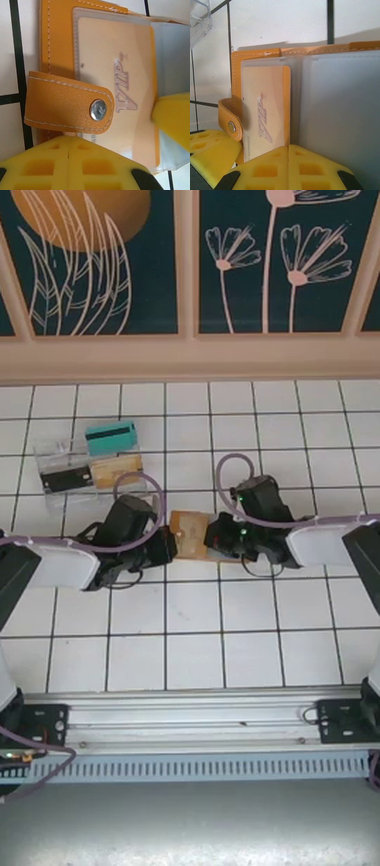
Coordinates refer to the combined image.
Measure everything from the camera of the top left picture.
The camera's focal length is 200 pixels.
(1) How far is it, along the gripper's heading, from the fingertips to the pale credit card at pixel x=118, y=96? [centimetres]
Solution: Approximately 2.3 cm.
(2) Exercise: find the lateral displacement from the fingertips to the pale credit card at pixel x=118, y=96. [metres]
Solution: Best guess: 0.027 m right.
